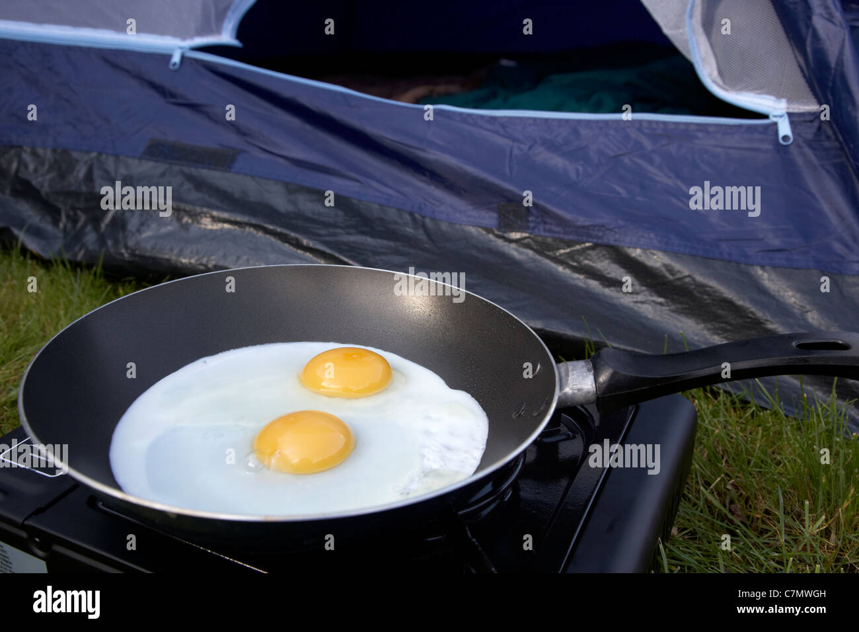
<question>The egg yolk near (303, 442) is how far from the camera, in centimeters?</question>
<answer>50.2 centimeters</answer>
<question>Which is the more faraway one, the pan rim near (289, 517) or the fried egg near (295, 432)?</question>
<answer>the fried egg</answer>
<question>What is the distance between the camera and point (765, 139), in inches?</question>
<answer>29.4 inches</answer>
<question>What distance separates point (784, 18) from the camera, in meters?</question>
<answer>0.736 meters</answer>
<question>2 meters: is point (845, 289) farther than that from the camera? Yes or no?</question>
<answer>no</answer>
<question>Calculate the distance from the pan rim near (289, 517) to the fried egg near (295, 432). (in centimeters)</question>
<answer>9.1 centimeters</answer>
